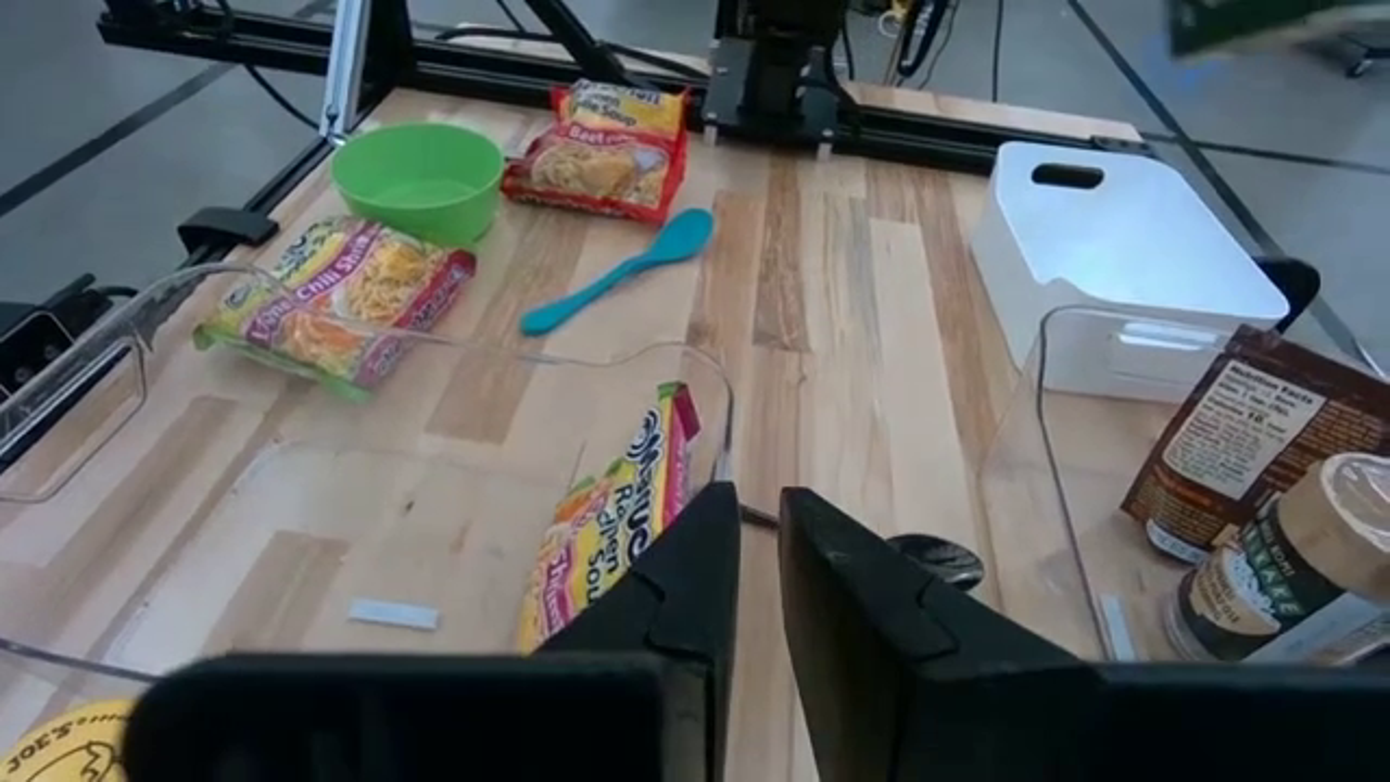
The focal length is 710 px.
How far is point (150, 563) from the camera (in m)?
0.324
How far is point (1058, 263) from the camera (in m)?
0.572
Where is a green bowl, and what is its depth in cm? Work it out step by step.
Position in the image: (418, 170)
Edges: (339, 149), (497, 202)
Apparent span = sqrt((497 - 339)**2 + (202 - 149)**2) = 167 px
Real span ~ 11.9 cm
Distance from the camera = focal length * real span / apparent span = 710 * 11.9 / 167 = 50.6 cm
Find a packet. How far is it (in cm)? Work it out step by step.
Position in the image: (620, 507)
Edges: (519, 626), (695, 420)
Apparent span = sqrt((695 - 519)**2 + (626 - 420)**2) = 271 px
Real span ~ 10.8 cm
Distance from the camera = focal length * real span / apparent span = 710 * 10.8 / 271 = 28.3 cm
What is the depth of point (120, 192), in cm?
195.4
